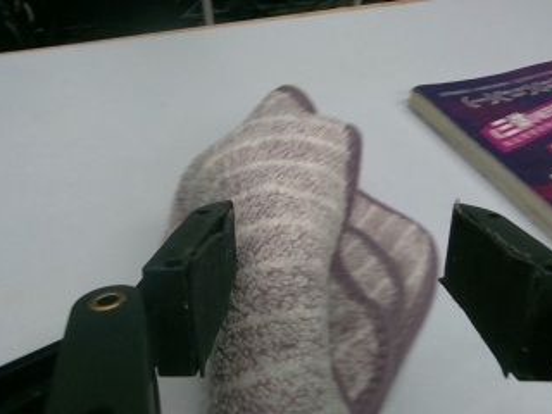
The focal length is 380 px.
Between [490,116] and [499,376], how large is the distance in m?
0.184

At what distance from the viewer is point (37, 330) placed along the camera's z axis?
0.169 metres

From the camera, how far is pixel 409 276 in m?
0.175

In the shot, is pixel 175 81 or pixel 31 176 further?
pixel 175 81

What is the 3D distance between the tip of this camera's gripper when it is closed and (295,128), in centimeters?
4.5

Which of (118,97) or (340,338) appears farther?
(118,97)

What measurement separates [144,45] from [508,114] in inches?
12.15

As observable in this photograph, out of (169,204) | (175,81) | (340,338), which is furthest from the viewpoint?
(175,81)

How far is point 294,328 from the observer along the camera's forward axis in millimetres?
94

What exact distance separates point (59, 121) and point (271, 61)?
169 mm

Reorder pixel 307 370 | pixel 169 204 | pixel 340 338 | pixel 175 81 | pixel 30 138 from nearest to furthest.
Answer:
pixel 307 370
pixel 340 338
pixel 169 204
pixel 30 138
pixel 175 81

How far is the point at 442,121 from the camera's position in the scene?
0.253 m

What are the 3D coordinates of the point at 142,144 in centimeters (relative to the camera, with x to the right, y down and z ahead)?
(-8.7, -4.1, 25.2)

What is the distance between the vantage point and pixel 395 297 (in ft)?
0.545

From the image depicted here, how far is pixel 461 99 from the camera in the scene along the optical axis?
269 millimetres

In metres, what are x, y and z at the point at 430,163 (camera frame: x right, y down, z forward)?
(0.101, -0.029, 0.237)

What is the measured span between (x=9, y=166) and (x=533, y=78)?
1.283 feet

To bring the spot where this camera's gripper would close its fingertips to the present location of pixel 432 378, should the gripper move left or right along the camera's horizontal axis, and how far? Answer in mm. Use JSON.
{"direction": "right", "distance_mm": 46}

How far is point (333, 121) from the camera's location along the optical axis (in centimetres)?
14.3

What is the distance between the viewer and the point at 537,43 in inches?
13.93

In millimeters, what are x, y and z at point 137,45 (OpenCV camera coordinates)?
(-123, -144, 343)

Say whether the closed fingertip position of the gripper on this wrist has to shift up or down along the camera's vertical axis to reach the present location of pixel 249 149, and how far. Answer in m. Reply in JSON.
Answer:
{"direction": "up", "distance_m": 0.027}

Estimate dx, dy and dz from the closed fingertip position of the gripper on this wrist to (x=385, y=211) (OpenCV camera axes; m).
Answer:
(0.042, -0.005, 0.090)

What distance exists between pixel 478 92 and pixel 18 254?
0.318 metres

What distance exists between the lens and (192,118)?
0.270 m

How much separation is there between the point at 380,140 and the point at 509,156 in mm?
83
